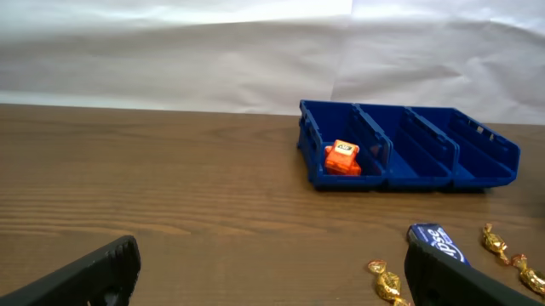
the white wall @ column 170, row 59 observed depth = 56 cm
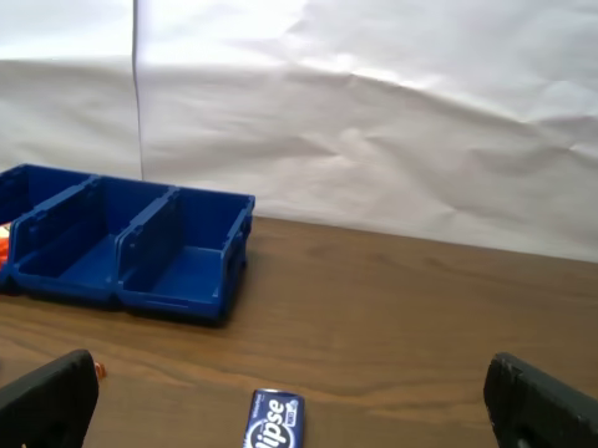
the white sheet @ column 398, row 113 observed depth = 56 cm
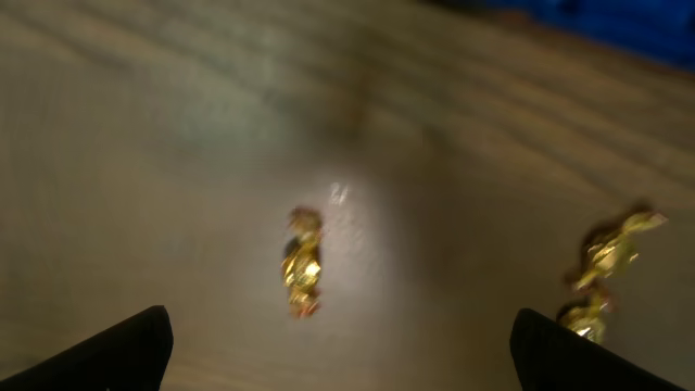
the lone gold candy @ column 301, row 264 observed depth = 20 cm
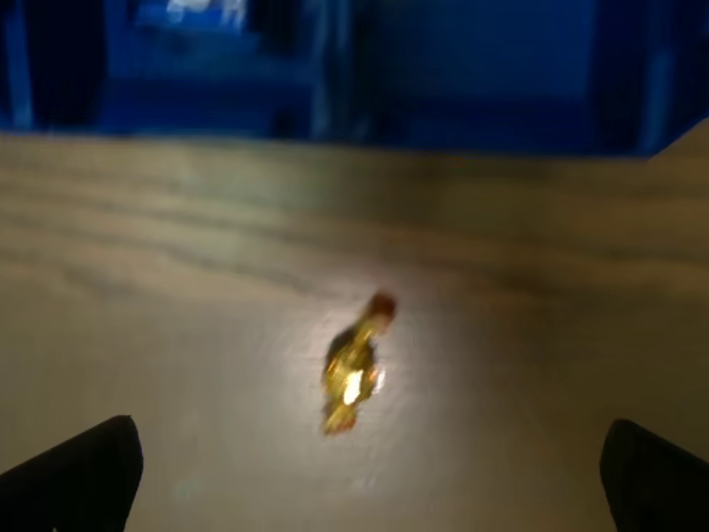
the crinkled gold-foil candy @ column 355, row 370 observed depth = 20 cm
